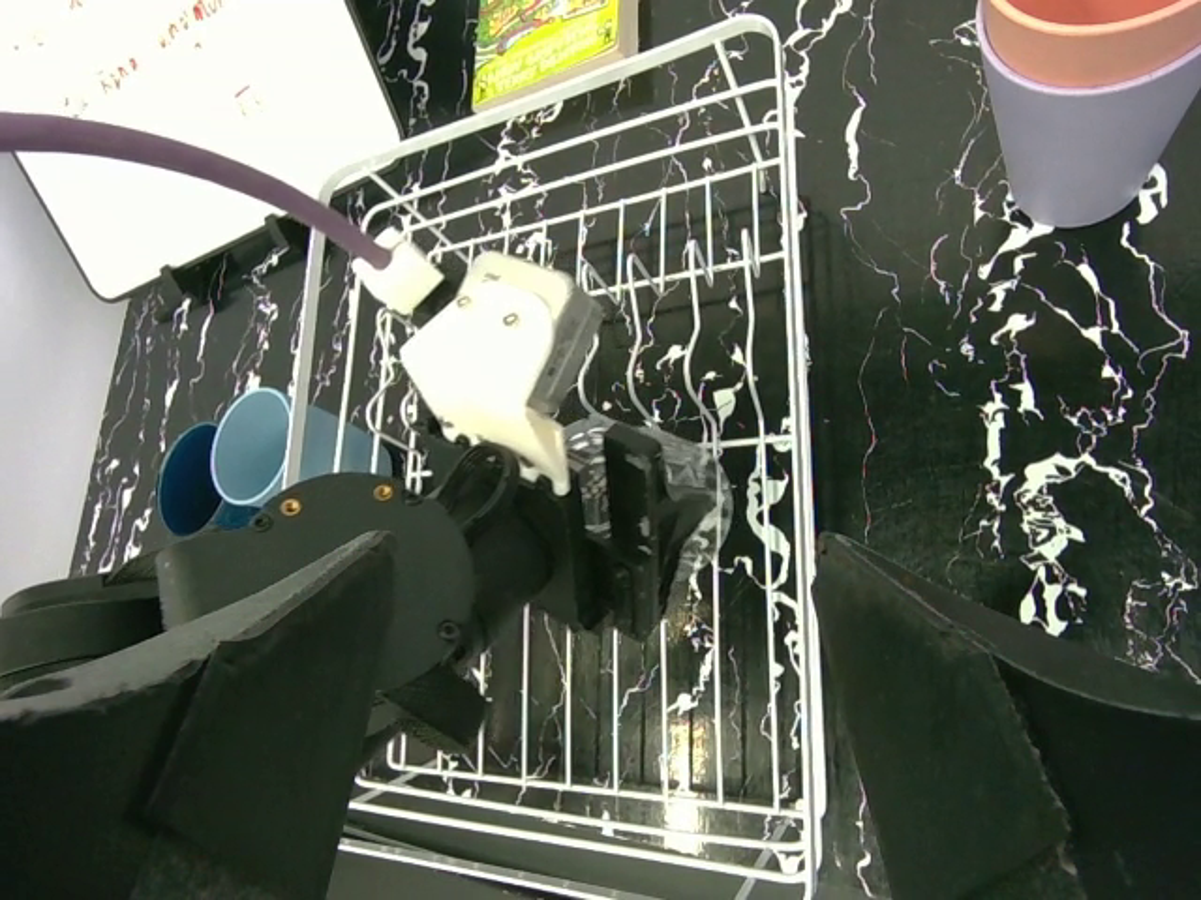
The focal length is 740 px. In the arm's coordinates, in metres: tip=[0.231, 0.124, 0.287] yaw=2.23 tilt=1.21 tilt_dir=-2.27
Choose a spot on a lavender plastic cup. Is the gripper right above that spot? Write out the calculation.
Lavender plastic cup: pixel (1081, 149)
Going straight down, the gripper lands at: (857, 625)
Error right in the image ~ 0.125 m
Error up in the image ~ 0.184 m
Image right, in the arm's axes = (cos(yaw), sin(yaw)) = (cos(2.23), sin(2.23)) = (-0.612, 0.790)
Image up, in the arm's axes = (-sin(yaw), cos(yaw)) = (-0.790, -0.612)
Move = error right * image right + error up * image up = 0.125 * (-0.612, 0.790) + 0.184 * (-0.790, -0.612) = (-0.222, -0.014) m
Target = tip + move = (0.231, 0.124) + (-0.222, -0.014) = (0.009, 0.110) m
Length of the move = sqrt((-0.222)**2 + (-0.014)**2) = 0.222 m
Lined up (within 0.02 m)? 0.222 >= 0.02, so no
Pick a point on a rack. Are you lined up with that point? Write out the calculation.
Rack: pixel (672, 750)
Going straight down, the gripper lands at: (857, 625)
Error right in the image ~ -0.107 m
Error up in the image ~ -0.065 m
Image right, in the arm's axes = (cos(yaw), sin(yaw)) = (cos(2.23), sin(2.23)) = (-0.612, 0.790)
Image up, in the arm's axes = (-sin(yaw), cos(yaw)) = (-0.790, -0.612)
Move = error right * image right + error up * image up = -0.107 * (-0.612, 0.790) + (-0.065) * (-0.790, -0.612) = (0.117, -0.045) m
Target = tip + move = (0.231, 0.124) + (0.117, -0.045) = (0.348, 0.079) m
Length of the move = sqrt(0.117**2 + (-0.045)**2) = 0.125 m
Lined up (within 0.02 m)? 0.125 >= 0.02, so no
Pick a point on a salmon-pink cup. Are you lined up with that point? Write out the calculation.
Salmon-pink cup: pixel (1057, 42)
Going straight down, the gripper lands at: (857, 625)
Error right in the image ~ 0.114 m
Error up in the image ~ 0.183 m
Image right, in the arm's axes = (cos(yaw), sin(yaw)) = (cos(2.23), sin(2.23)) = (-0.612, 0.790)
Image up, in the arm's axes = (-sin(yaw), cos(yaw)) = (-0.790, -0.612)
Move = error right * image right + error up * image up = 0.114 * (-0.612, 0.790) + 0.183 * (-0.790, -0.612) = (-0.214, -0.022) m
Target = tip + move = (0.231, 0.124) + (-0.214, -0.022) = (0.017, 0.102) m
Length of the move = sqrt((-0.214)**2 + (-0.022)**2) = 0.215 m
Lined up (within 0.02 m)? 0.215 >= 0.02, so no
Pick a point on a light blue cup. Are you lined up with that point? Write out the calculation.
Light blue cup: pixel (252, 432)
Going straight down, the gripper lands at: (857, 625)
Error right in the image ~ -0.372 m
Error up in the image ~ 0.137 m
Image right, in the arm's axes = (cos(yaw), sin(yaw)) = (cos(2.23), sin(2.23)) = (-0.612, 0.790)
Image up, in the arm's axes = (-sin(yaw), cos(yaw)) = (-0.790, -0.612)
Move = error right * image right + error up * image up = -0.372 * (-0.612, 0.790) + 0.137 * (-0.790, -0.612) = (0.119, -0.378) m
Target = tip + move = (0.231, 0.124) + (0.119, -0.378) = (0.350, -0.254) m
Length of the move = sqrt(0.119**2 + (-0.378)**2) = 0.396 m
Lined up (within 0.02 m)? 0.396 >= 0.02, so no
